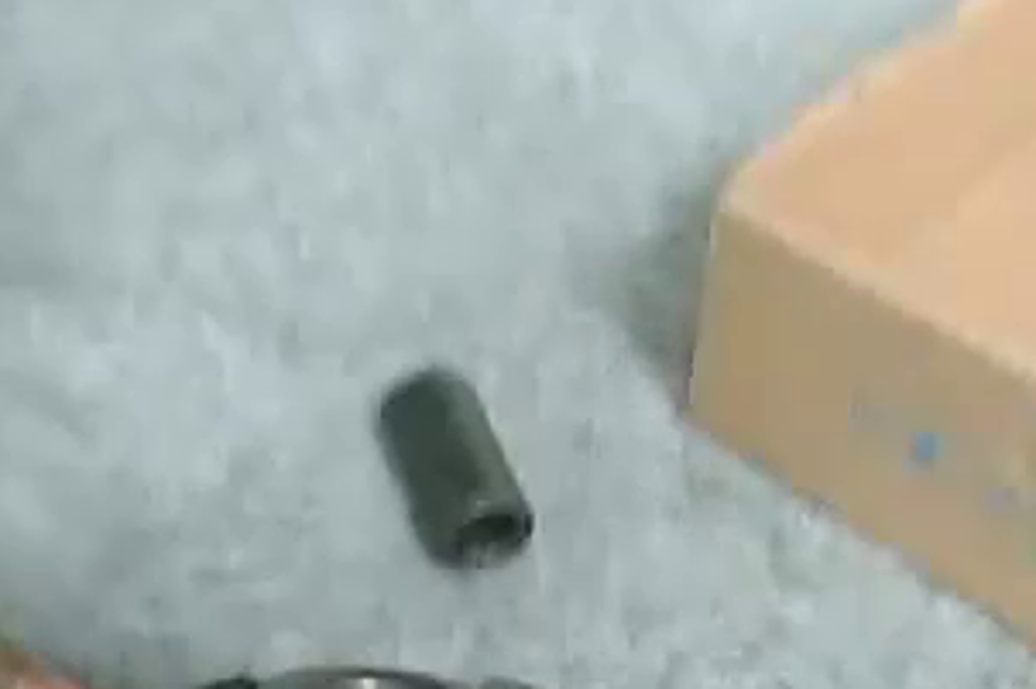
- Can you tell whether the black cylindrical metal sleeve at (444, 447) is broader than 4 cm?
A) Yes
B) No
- B)
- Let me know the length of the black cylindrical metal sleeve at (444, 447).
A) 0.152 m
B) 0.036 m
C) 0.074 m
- B)
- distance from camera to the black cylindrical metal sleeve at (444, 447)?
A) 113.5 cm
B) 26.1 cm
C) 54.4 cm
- B)
